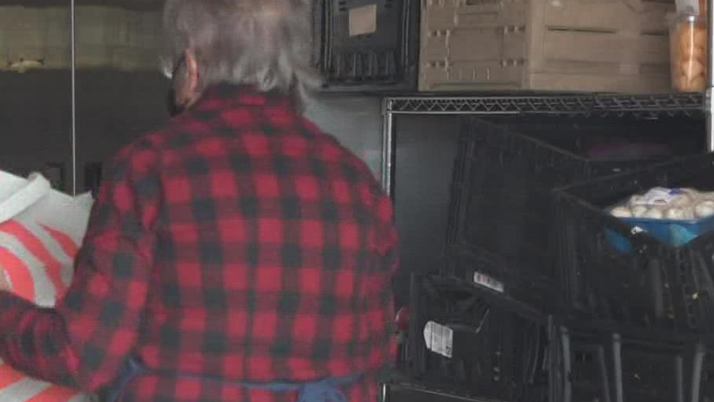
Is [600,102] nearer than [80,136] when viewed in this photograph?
Yes

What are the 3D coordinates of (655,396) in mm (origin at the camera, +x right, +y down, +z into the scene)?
(553, 362, 3598)

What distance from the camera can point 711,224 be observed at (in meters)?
3.57

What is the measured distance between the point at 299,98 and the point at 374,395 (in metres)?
0.44

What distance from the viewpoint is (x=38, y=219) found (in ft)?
9.27

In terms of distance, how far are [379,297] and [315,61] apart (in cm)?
191

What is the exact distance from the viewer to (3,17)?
222 inches

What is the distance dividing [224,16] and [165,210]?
0.31 m

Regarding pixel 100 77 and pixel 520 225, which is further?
pixel 100 77

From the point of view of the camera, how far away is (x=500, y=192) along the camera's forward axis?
4226mm

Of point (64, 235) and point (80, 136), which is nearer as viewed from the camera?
point (64, 235)

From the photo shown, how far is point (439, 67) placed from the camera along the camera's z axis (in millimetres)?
4311

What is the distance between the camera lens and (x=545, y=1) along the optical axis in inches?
159

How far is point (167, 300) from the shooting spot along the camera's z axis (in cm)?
256

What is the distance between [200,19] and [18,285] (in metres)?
0.46

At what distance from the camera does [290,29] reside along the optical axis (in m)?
2.71

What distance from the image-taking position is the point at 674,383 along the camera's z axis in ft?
11.6

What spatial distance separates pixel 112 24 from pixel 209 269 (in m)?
2.56

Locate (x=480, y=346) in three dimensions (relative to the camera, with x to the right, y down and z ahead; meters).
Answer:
(0.28, 0.33, 4.36)

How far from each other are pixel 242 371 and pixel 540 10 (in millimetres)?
1660

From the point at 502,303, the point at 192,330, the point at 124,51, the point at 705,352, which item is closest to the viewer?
the point at 192,330

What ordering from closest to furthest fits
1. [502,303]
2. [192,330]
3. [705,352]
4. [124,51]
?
[192,330] < [705,352] < [502,303] < [124,51]

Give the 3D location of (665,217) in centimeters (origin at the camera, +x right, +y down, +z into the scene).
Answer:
(57, 3, 358)
